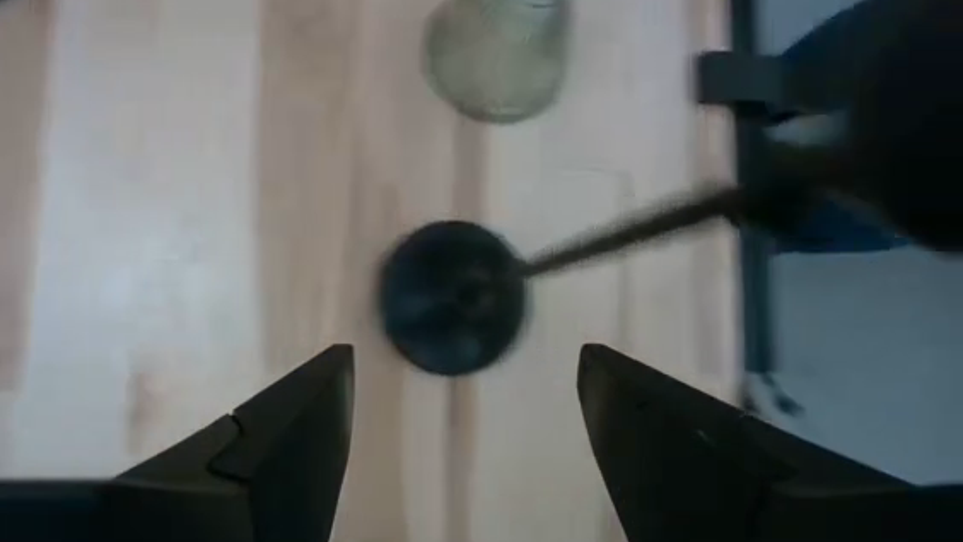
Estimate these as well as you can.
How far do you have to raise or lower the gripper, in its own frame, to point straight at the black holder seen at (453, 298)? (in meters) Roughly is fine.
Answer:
0.04 m down
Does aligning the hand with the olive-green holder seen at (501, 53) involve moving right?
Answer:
Yes
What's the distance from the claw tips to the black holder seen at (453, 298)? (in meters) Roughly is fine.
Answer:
0.14 m
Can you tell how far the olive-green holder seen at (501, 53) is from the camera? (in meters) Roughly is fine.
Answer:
0.24 m
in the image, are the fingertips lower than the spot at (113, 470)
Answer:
No
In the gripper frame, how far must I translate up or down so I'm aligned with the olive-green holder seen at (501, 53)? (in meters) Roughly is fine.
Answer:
0.06 m up
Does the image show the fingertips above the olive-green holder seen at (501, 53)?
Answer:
No
